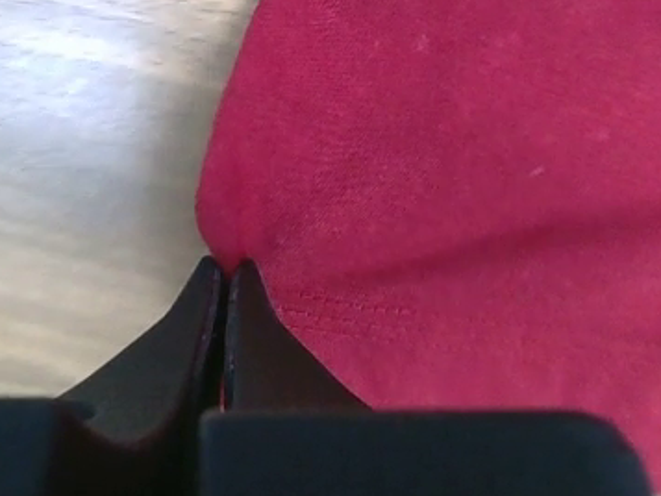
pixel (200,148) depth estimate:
148 millimeters
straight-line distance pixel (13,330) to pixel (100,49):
72 millimeters
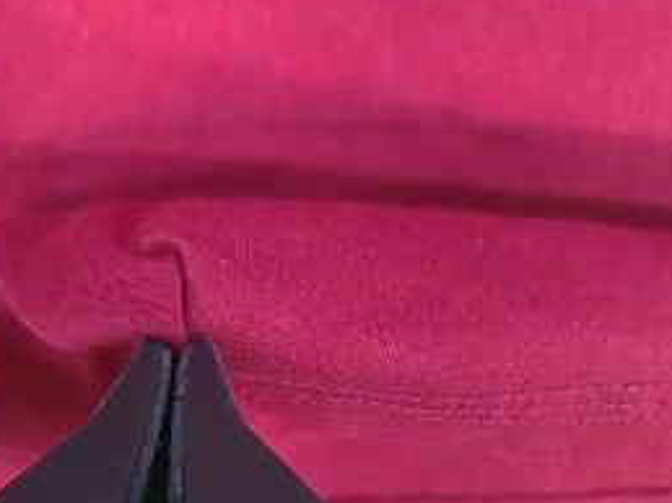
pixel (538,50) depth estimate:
204 millimeters
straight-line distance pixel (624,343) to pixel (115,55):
108 millimeters
